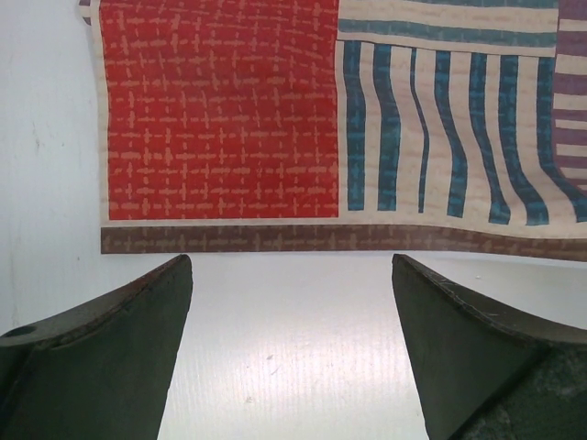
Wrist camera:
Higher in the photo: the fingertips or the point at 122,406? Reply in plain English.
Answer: The fingertips are higher in the photo.
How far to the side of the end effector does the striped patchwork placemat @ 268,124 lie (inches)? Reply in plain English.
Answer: The left-right offset of the striped patchwork placemat @ 268,124 with respect to the end effector is 0.6 inches left.
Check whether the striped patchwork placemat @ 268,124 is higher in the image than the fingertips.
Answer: Yes.
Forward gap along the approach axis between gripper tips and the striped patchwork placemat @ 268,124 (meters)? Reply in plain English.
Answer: Along the gripper's pointing direction, the striped patchwork placemat @ 268,124 lies ahead of the fingertips by 0.123 meters.
